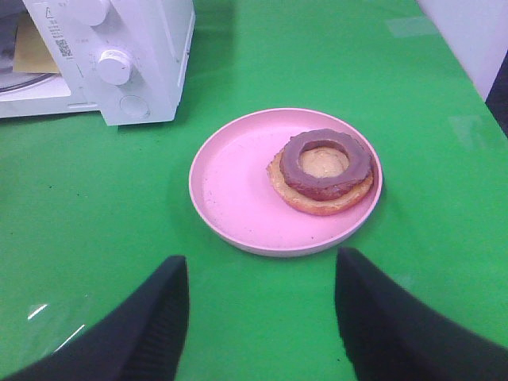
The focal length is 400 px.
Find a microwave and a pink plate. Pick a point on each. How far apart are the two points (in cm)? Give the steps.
Microwave: pixel (119, 51), depth: about 44.0 cm
Pink plate: pixel (235, 198), depth: about 45.4 cm
Difference across the image: about 20.6 cm
Depth difference = 45.4 - 44.0 = 1.4 cm
Distance = sqrt(difference across the image^2 + depth difference^2) = sqrt(20.6^2 + 1.4^2) = 20.6 cm
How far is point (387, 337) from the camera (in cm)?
8.1
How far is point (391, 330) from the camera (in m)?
0.079
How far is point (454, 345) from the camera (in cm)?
7.0
